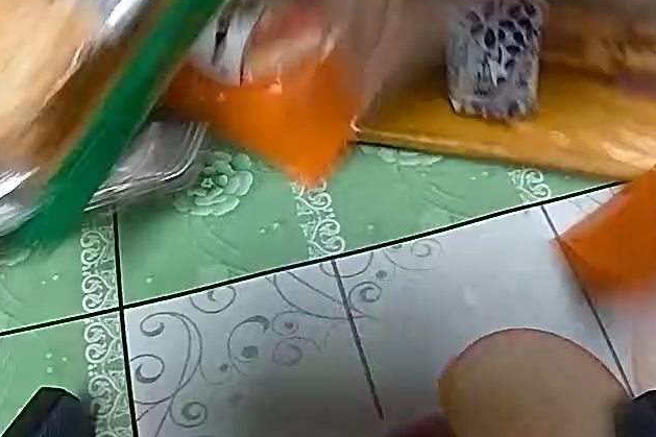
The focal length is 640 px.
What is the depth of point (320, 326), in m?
0.126
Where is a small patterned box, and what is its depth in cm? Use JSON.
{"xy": [496, 52], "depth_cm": 14.0}
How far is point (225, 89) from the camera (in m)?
0.132
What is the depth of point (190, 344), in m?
0.123
